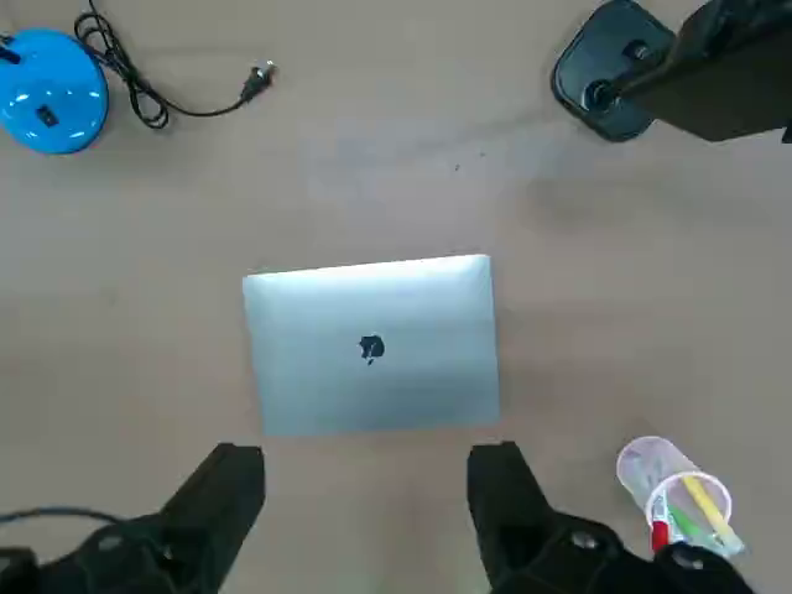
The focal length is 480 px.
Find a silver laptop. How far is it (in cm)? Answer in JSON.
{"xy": [369, 347], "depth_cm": 59.2}
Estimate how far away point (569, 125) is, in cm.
54.9
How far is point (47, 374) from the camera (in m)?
0.632
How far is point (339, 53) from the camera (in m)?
0.549
